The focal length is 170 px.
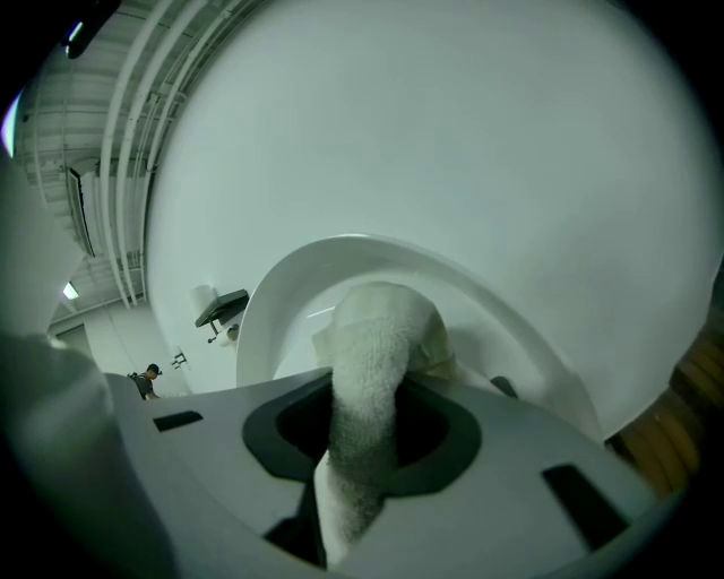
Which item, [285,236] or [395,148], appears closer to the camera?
[395,148]

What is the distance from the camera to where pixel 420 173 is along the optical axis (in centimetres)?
21.5

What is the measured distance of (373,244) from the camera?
0.367ft

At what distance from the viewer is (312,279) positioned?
151 millimetres

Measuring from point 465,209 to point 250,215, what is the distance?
0.446 metres

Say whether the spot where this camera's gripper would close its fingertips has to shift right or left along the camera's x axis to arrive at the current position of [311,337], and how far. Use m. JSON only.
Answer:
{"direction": "left", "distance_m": 0.044}

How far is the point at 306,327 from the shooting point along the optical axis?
6.68 inches

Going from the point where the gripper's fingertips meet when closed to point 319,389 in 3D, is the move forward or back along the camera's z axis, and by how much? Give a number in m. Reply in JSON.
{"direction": "back", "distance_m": 0.031}

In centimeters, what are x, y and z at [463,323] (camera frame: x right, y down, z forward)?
(7.2, 2.7, 10.9)

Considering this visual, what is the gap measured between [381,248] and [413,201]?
0.537 feet

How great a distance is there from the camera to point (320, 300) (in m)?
0.162

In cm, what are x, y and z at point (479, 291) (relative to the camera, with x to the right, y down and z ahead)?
(7.5, 0.3, 9.7)

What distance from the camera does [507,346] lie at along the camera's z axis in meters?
0.093

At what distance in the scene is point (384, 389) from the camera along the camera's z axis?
0.078 meters

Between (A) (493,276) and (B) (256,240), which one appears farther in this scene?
(B) (256,240)

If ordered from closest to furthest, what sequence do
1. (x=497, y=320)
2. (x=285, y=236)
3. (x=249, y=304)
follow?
(x=497, y=320)
(x=249, y=304)
(x=285, y=236)

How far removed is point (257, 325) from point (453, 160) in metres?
0.330

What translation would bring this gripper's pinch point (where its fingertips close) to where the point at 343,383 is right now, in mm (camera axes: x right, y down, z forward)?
(-3, -3, -26)

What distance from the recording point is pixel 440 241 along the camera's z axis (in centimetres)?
22.9

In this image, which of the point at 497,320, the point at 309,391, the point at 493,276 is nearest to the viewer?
the point at 309,391

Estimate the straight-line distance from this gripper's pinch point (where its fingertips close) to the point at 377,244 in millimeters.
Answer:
83

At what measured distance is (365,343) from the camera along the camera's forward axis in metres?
0.084

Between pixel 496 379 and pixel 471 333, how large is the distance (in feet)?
0.136

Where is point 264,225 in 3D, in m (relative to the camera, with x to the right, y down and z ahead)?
(-0.221, -0.138, 0.343)

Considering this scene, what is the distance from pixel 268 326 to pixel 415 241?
0.736ft

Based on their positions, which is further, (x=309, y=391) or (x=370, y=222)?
(x=370, y=222)

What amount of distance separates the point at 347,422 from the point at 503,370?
0.364 ft
